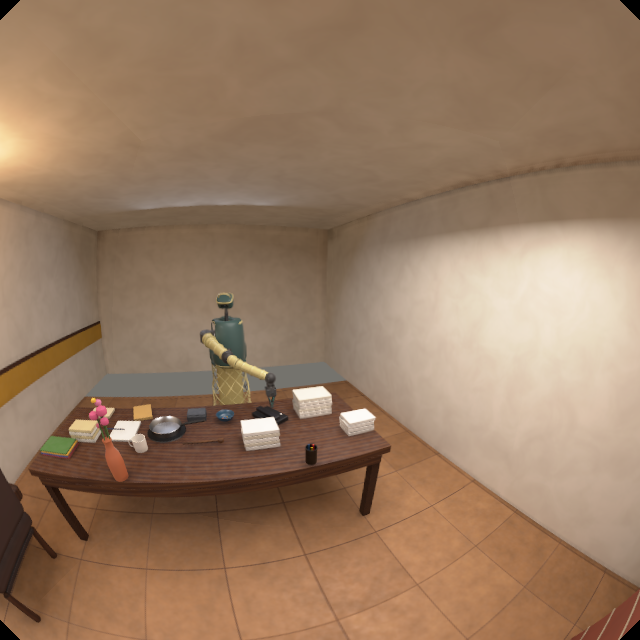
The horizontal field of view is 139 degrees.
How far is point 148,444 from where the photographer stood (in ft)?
4.747

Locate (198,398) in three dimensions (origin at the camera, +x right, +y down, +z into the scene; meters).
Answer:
(-1.956, 1.264, 3.823)

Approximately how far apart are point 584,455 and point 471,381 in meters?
1.359

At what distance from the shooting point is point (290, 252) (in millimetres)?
5271

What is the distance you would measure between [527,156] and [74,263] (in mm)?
5869

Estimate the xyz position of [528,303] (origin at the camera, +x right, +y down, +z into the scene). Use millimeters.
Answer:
(1693, -134, 1679)

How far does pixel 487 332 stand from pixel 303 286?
3971 mm

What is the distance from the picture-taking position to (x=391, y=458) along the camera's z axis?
8.527ft

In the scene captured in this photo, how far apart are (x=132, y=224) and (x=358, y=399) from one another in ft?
16.654

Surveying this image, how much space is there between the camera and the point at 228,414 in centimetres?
199.1

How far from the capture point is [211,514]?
1691 millimetres

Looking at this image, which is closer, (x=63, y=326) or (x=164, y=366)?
(x=63, y=326)

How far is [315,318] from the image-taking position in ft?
18.744

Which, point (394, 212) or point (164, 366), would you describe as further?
point (164, 366)

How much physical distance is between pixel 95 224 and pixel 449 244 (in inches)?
212.98

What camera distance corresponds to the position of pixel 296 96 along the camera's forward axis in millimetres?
1060

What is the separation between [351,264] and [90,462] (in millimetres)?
4471

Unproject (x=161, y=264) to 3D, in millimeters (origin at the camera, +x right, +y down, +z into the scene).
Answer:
(-3044, -1066, 4376)

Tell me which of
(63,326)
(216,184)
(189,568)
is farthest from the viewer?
(63,326)

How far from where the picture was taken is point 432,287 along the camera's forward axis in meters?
2.774

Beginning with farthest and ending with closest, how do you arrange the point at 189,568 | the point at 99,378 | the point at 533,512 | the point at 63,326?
the point at 99,378, the point at 63,326, the point at 533,512, the point at 189,568

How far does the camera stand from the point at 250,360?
5344 mm

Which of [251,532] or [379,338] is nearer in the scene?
[251,532]
